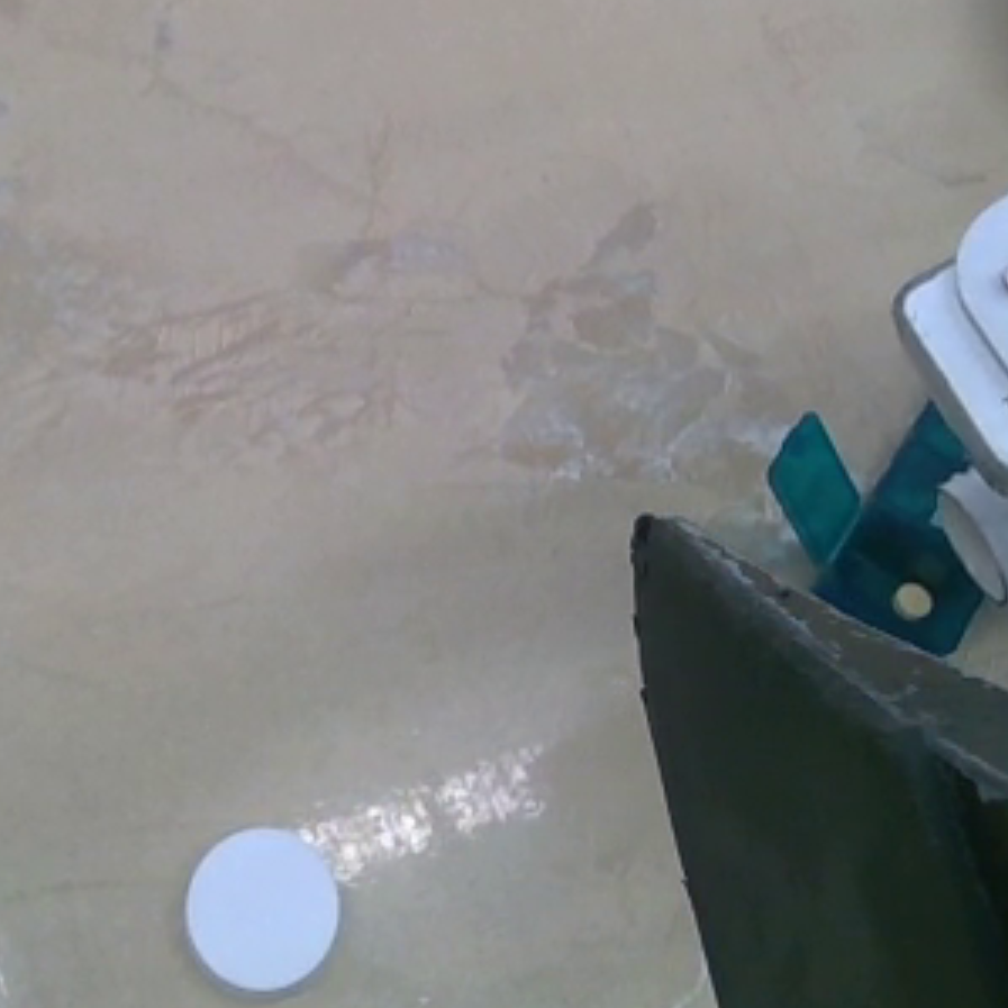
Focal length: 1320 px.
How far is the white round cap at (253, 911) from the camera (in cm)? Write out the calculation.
Physical span ≈ 3.8 cm
Edge pixels: (187, 911), (338, 911)
Apparent span = 338 - 187 = 151 px
Depth = focal length * physical span / apparent span = 1320 * 3.8 / 151 = 33.2 cm
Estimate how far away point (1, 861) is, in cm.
34.0
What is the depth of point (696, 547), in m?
0.127
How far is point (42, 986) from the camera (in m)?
0.325
